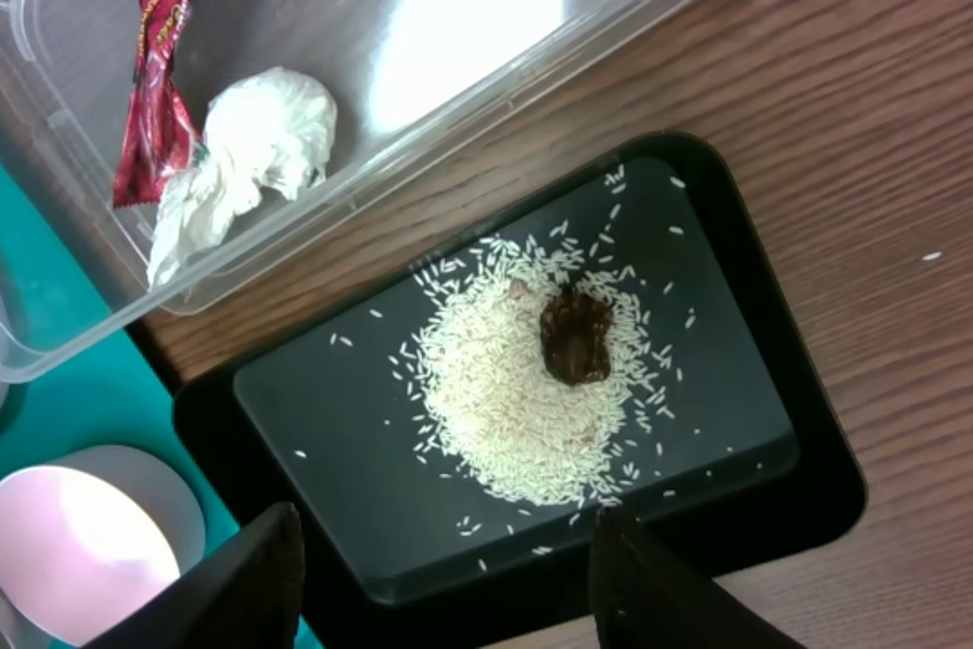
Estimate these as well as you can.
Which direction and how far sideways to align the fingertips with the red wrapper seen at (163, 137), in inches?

The left-right offset of the red wrapper seen at (163, 137) with respect to the end effector is 4.9 inches left.

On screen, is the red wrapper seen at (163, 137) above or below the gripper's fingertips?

The red wrapper seen at (163, 137) appears above the gripper's fingertips in the photo.

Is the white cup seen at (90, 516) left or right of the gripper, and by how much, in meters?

Compared with the fingertips, the white cup seen at (90, 516) sits off to the side by 0.213 meters left.

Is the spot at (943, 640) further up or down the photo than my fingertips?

The spot at (943, 640) is further down in the photo.

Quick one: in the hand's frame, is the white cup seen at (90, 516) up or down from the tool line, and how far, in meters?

For the arm to point straight at the white cup seen at (90, 516), its up/down shift in the end effector's frame is 0.179 meters down.

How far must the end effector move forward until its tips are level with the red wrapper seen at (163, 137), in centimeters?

The approach-axis offset between the TCP and the red wrapper seen at (163, 137) is 19.3 centimeters.

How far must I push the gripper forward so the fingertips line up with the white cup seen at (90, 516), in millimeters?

The gripper's remaining advance to be level with the white cup seen at (90, 516) is 195 millimeters.

